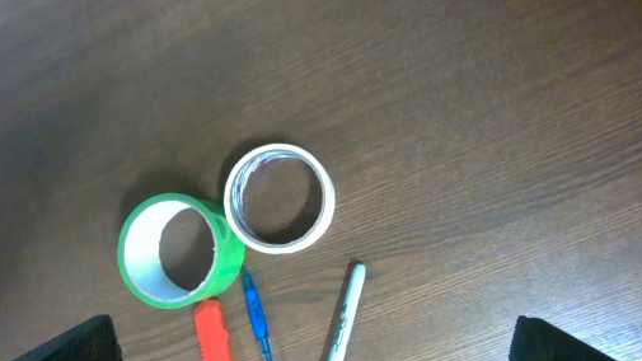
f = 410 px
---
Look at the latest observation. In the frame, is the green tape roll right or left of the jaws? left
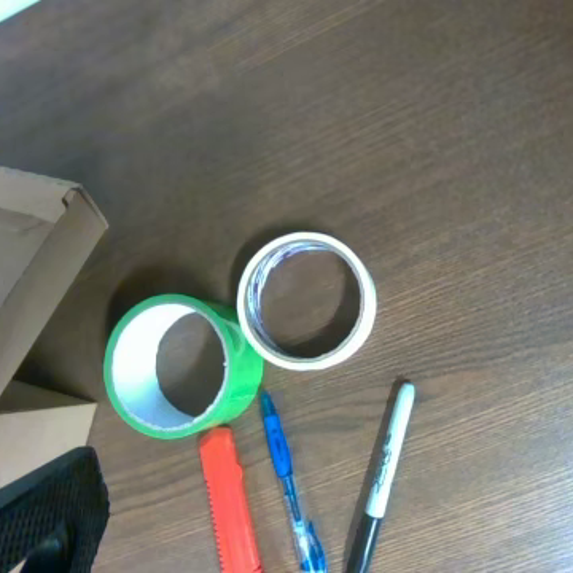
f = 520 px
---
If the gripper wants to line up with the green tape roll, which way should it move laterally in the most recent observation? left
